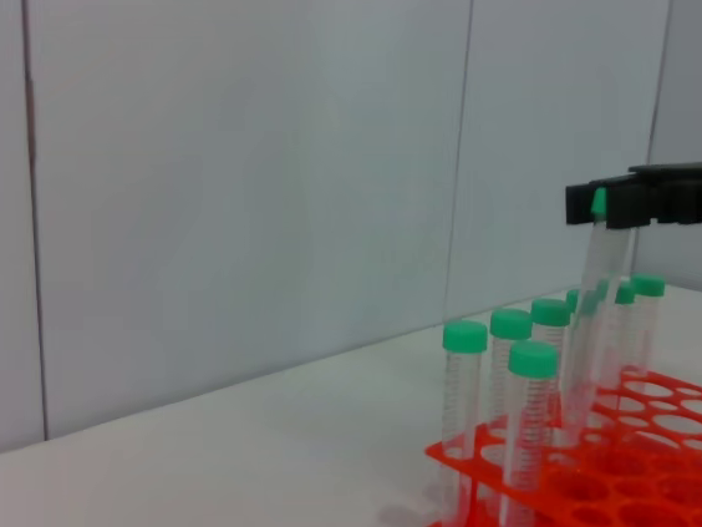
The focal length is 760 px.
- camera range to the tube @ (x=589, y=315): 0.404m
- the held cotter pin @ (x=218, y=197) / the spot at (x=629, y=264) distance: Not in the image
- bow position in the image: Not in frame
